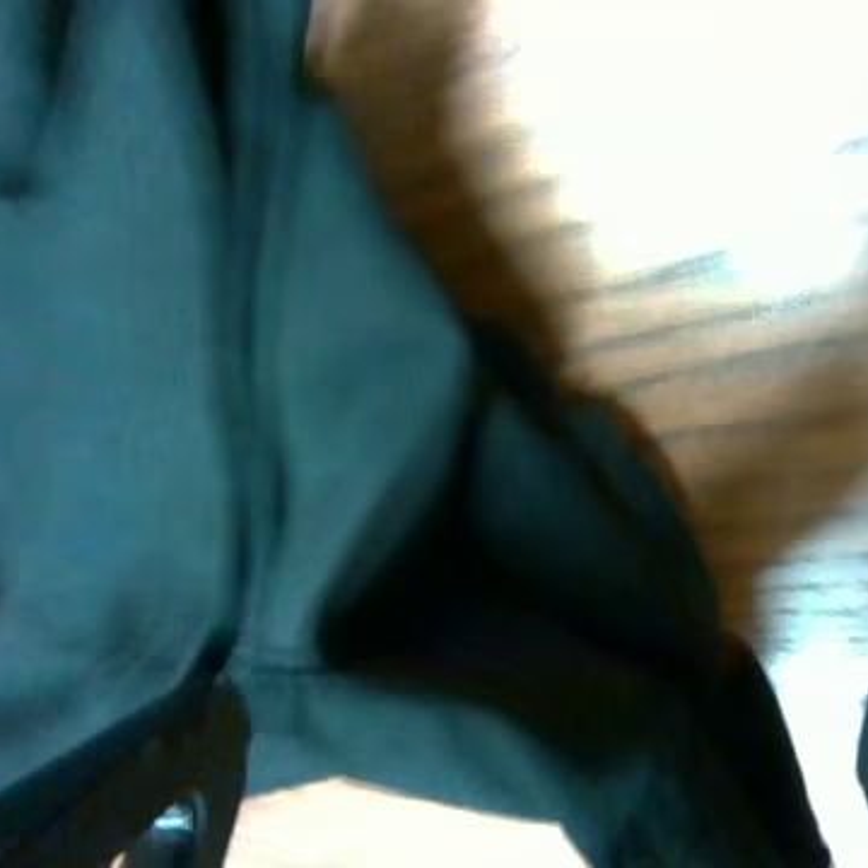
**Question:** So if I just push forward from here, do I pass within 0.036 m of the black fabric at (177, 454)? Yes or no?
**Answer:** No.

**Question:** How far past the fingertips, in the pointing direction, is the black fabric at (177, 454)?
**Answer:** Approx. 3.2 in.

